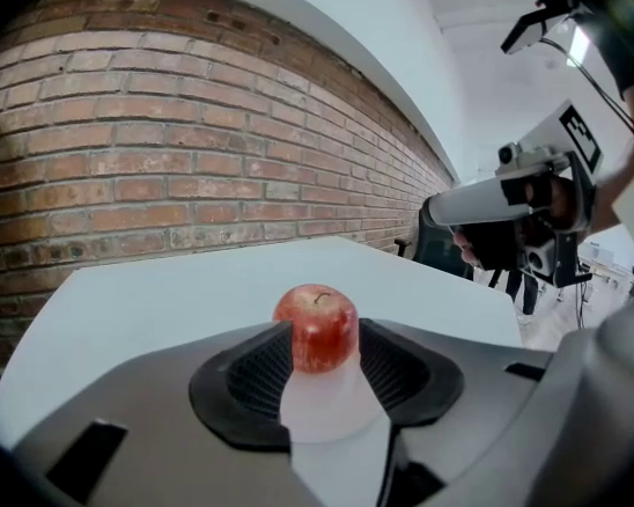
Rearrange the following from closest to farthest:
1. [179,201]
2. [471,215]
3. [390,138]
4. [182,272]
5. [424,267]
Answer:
[471,215] → [182,272] → [179,201] → [424,267] → [390,138]

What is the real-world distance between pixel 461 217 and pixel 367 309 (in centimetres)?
19.3

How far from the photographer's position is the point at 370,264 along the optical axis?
427mm

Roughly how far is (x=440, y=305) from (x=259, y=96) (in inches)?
24.66

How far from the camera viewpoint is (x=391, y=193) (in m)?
0.91

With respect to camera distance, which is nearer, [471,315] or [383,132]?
[471,315]

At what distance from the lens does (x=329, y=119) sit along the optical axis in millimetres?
496

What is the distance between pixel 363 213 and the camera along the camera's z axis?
773 mm

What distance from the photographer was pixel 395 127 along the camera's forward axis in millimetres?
754

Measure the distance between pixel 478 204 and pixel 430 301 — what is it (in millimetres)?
241

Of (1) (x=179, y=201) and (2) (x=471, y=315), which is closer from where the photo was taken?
(2) (x=471, y=315)

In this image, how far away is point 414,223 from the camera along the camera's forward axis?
4.267 ft

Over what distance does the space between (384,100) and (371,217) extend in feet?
1.98

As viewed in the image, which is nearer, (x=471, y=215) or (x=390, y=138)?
(x=471, y=215)

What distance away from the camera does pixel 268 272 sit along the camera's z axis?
1.139 feet

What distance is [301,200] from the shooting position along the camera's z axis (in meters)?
0.53

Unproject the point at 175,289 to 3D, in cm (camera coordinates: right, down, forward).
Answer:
(-23.2, 6.2, 24.5)

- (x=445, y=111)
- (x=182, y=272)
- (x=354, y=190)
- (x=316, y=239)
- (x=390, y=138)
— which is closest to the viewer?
(x=182, y=272)

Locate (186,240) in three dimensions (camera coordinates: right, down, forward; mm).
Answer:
(-303, -27, 358)

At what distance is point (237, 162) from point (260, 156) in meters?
0.06

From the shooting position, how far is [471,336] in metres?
0.19

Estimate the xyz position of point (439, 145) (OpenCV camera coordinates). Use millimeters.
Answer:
(922, -820, 1001)

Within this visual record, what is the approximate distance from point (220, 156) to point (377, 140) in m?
0.69
